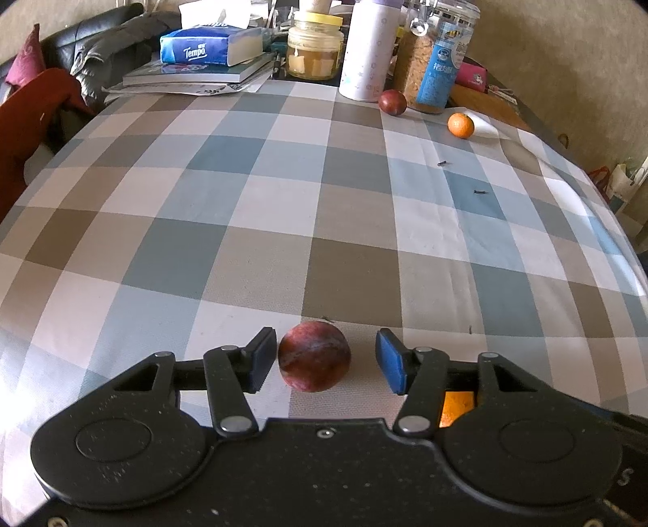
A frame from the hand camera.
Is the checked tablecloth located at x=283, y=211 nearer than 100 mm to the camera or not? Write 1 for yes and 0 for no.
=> 0
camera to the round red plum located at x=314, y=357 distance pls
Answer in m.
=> Looks like 0.130 m.
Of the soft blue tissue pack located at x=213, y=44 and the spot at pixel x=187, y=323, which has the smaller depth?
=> Going with the spot at pixel x=187, y=323.
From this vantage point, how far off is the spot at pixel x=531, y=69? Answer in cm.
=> Around 108.5 cm.
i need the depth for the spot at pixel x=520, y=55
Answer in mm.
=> I'd say 1048 mm.
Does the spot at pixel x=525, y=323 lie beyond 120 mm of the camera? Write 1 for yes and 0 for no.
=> 1
